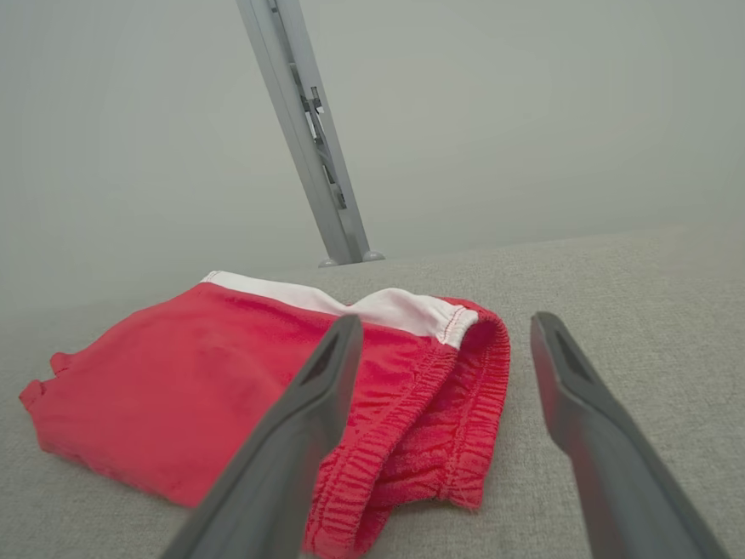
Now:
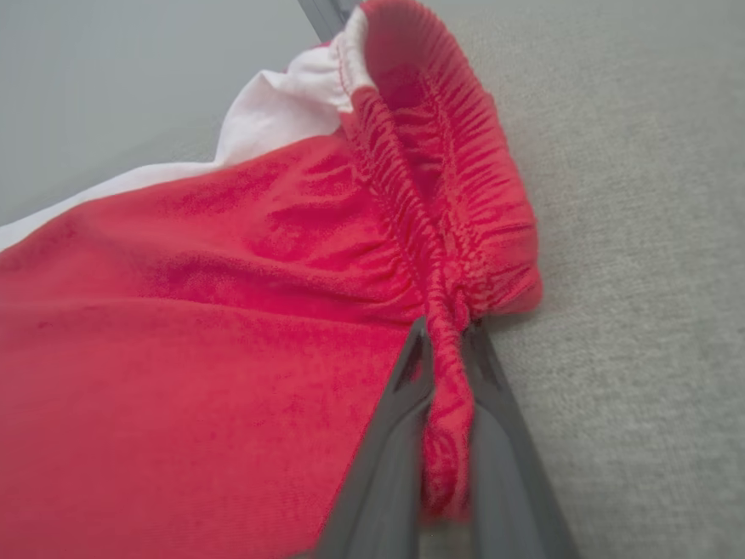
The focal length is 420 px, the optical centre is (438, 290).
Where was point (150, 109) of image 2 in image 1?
[153, 248]
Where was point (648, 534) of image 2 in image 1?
out of view
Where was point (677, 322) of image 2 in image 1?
[492, 524]
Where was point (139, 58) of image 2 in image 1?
[160, 211]
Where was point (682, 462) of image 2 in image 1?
out of view
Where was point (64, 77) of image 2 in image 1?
[85, 209]
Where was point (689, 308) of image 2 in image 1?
[499, 517]
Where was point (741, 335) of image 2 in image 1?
[520, 536]
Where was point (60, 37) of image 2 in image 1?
[97, 181]
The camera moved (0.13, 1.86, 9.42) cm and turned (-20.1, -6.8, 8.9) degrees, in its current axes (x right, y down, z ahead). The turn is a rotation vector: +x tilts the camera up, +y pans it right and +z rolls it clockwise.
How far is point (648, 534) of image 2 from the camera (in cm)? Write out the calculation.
Same point in image 1: out of view, so can't triangulate
Depth ≈ 7.0 cm
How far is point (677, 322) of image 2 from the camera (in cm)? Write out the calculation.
Same point in image 1: (492, 524)
Lens distortion: small
Without the rotation = (492, 524) rotated by (20.1, 6.8, -8.9) degrees = (557, 347)
Shift in x = 557 - 677 = -120 px
Pixels from centre = 557 - 438 = 119 px
Depth = (focal length · move right - pixels from centre · move ahead) / shift = (420 · 0.13 - 119 · 9.42) / (-120) = (54.6 - 1120.98) / (-120) = -1066.38 / (-120) = 8.9 cm
